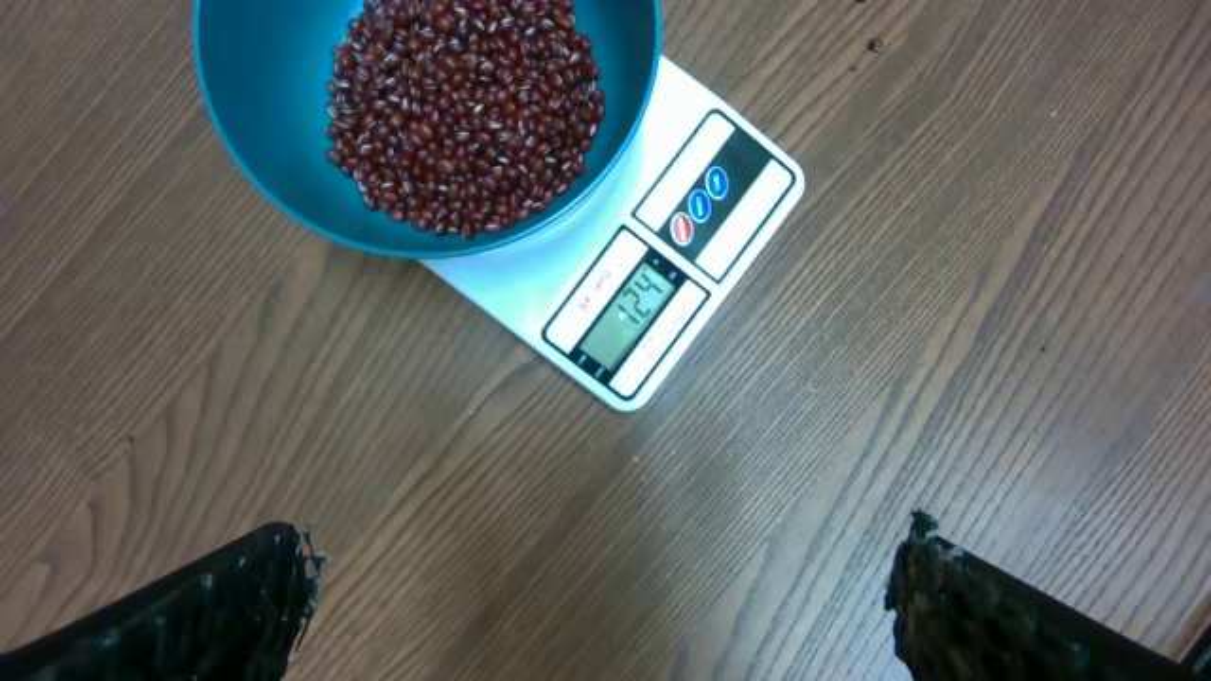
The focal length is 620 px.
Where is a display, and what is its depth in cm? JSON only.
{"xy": [632, 311], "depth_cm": 30.0}
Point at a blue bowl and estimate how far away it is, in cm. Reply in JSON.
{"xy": [267, 40], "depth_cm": 24.9}
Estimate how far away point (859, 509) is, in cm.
31.5
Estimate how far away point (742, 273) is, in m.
0.306
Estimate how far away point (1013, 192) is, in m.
0.322
